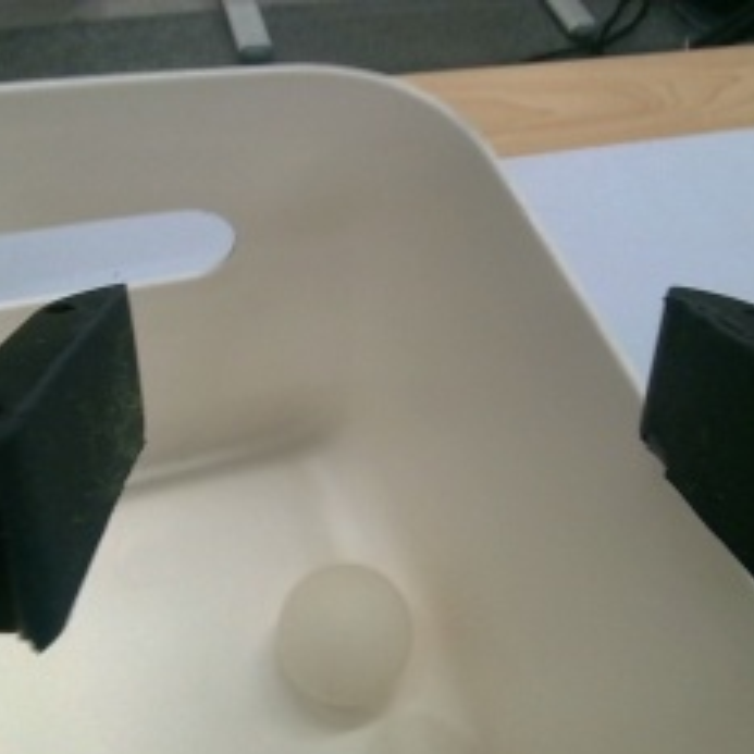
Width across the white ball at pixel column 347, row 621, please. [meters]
0.043 meters
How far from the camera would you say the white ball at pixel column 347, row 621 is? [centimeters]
23.6 centimeters
